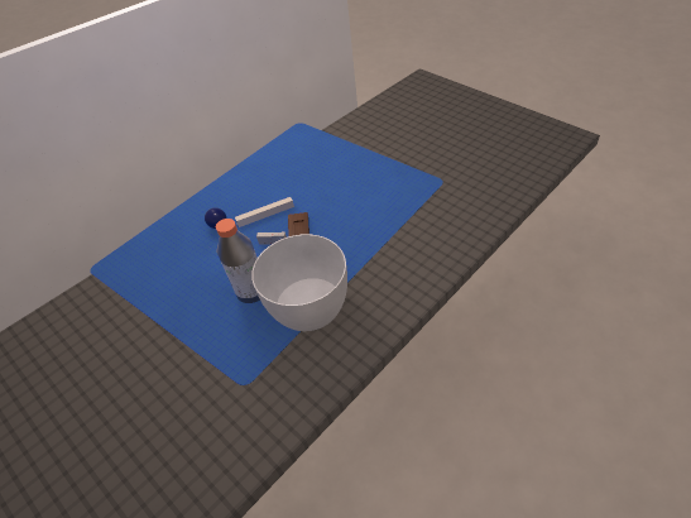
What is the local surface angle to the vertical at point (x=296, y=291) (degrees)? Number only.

89

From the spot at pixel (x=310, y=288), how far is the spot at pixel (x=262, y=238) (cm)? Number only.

16

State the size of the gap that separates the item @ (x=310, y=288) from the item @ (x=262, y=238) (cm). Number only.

9

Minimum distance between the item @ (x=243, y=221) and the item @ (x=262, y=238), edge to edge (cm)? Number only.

6

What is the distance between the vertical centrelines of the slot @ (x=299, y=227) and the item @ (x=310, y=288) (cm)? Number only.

19

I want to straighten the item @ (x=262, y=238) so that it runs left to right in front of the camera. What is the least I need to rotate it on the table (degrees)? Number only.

4

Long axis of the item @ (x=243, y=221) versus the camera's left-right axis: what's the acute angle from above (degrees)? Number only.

25

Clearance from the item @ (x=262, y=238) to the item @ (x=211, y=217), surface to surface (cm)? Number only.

8

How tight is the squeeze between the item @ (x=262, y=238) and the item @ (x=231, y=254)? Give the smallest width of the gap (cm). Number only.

9

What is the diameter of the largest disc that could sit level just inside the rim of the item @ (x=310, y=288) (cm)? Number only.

15

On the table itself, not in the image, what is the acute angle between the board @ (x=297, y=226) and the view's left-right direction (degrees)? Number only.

85

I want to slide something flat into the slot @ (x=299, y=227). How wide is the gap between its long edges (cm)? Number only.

2

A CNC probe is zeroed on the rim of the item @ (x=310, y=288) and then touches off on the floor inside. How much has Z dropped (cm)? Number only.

10

